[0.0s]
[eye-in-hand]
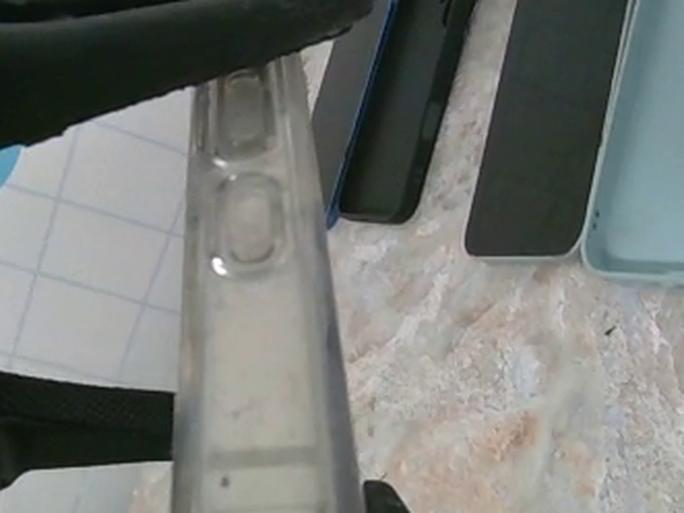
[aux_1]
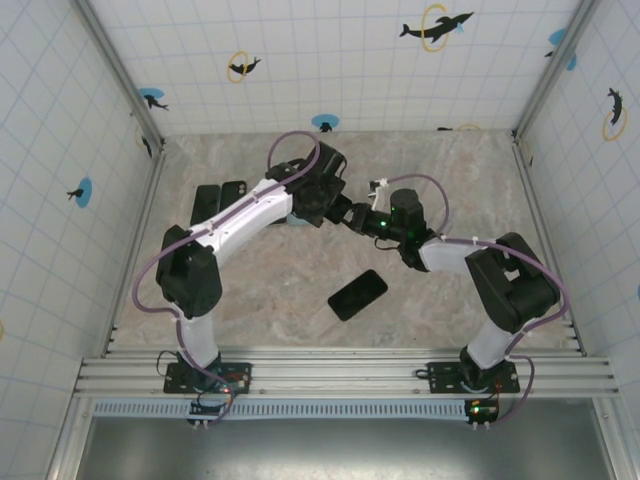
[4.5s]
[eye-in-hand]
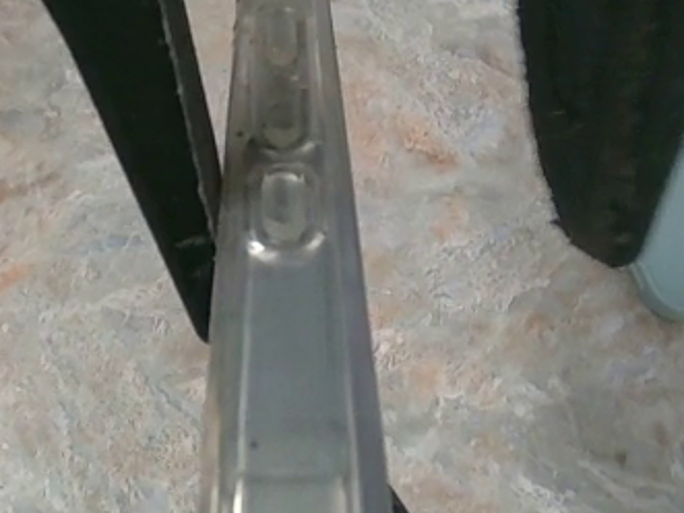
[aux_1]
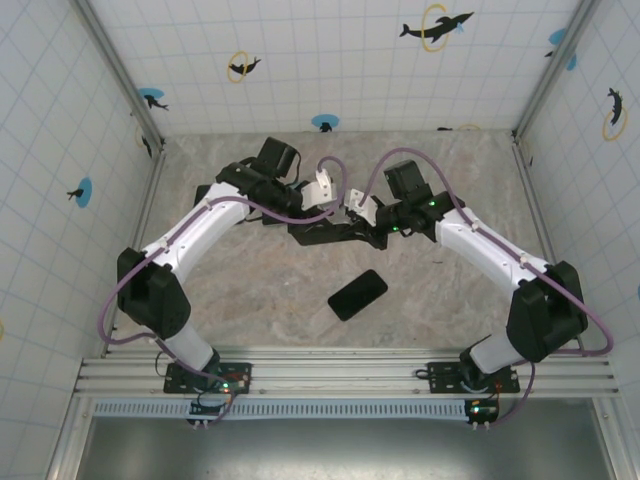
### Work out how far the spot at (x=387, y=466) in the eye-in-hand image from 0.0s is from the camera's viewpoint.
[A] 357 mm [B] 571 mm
A

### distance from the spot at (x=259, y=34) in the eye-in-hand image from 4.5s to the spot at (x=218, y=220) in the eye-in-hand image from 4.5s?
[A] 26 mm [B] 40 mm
A

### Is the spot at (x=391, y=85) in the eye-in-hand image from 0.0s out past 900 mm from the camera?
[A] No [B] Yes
A

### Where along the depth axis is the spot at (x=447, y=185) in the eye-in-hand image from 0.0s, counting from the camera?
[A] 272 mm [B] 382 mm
B

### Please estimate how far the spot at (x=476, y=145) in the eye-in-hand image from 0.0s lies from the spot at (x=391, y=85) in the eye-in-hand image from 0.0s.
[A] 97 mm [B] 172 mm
A

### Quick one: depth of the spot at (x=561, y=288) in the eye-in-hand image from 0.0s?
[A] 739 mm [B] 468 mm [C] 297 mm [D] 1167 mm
C

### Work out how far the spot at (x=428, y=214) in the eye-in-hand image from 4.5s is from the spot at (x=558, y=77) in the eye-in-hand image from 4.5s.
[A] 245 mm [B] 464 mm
A

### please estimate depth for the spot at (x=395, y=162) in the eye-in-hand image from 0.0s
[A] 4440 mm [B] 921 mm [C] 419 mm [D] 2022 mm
C

